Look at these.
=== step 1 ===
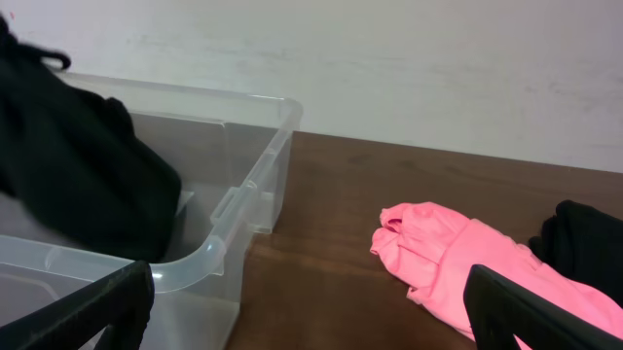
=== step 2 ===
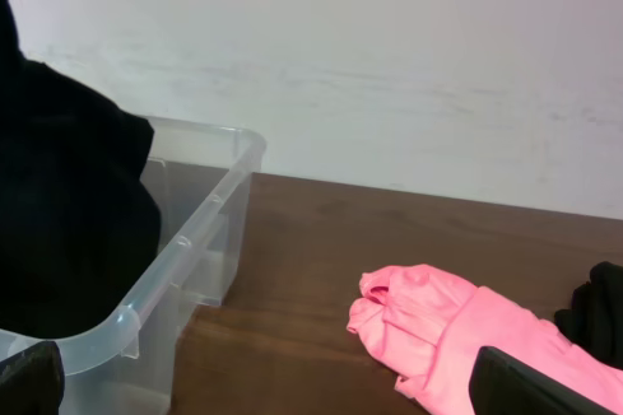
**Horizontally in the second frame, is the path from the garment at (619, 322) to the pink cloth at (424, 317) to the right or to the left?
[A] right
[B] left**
B

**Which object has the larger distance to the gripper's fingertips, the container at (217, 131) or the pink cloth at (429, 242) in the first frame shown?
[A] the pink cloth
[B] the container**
B

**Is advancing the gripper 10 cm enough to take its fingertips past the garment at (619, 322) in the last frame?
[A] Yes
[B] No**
B

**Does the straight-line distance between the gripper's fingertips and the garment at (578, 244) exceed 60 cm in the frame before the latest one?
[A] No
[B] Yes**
A

